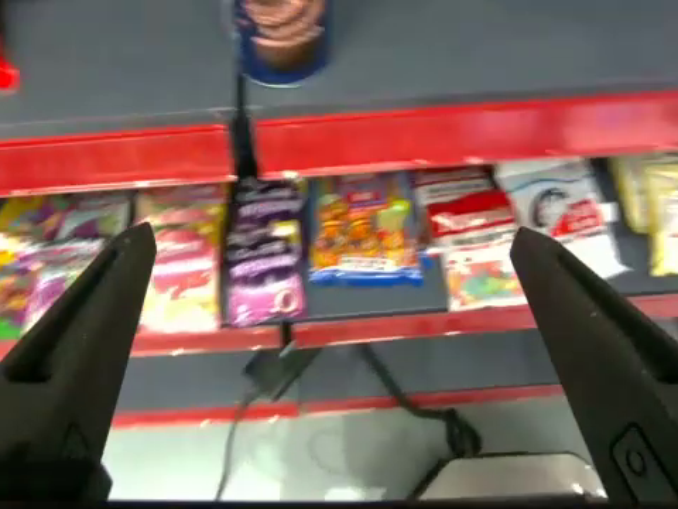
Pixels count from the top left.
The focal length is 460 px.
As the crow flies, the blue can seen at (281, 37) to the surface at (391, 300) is 18.0 in.
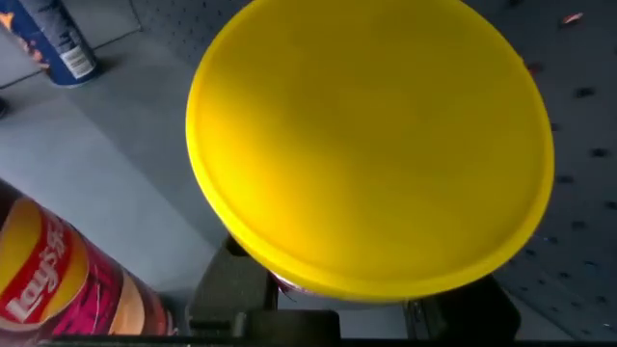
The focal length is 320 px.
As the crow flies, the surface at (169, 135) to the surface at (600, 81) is 14.5 in.
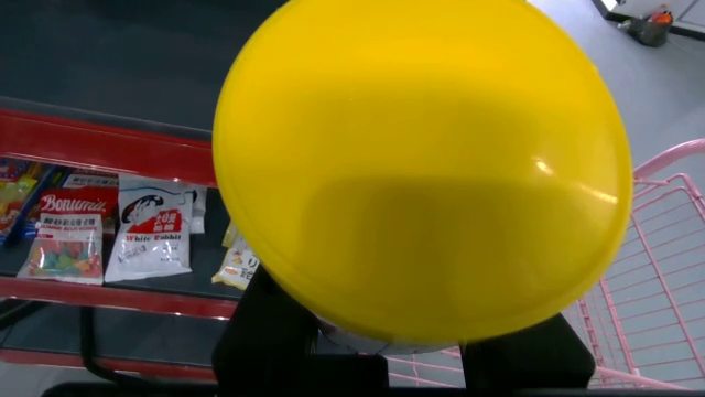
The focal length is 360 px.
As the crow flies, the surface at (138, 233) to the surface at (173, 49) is 15.7 in.
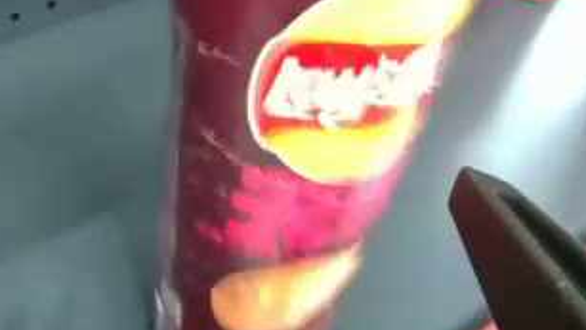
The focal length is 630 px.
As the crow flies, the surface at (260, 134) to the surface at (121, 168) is 7.3 in.
